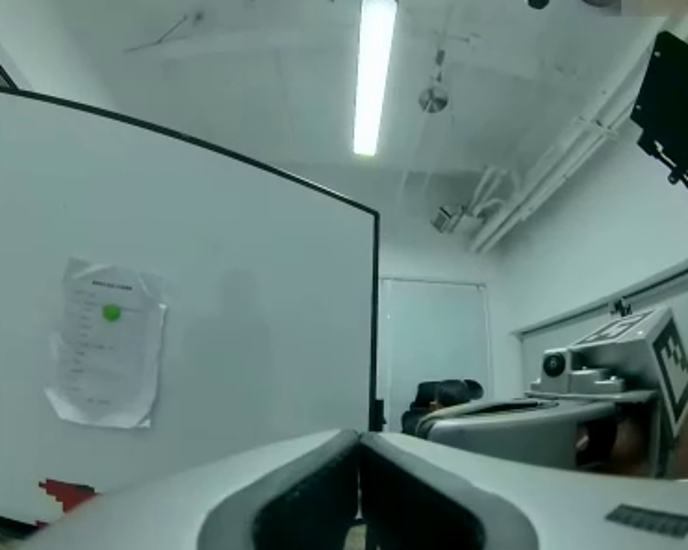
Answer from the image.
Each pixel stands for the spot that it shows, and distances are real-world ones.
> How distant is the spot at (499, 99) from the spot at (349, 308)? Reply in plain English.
About 274 centimetres, straight-line.
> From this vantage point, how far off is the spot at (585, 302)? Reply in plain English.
That's 210 centimetres.
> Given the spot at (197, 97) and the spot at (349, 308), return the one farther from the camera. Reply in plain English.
I'd go with the spot at (197, 97).
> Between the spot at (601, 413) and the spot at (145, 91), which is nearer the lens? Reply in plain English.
The spot at (601, 413) is nearer.
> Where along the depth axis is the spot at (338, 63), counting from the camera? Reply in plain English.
I'd say 221 centimetres.
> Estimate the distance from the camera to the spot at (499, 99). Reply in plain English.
222 centimetres or so.
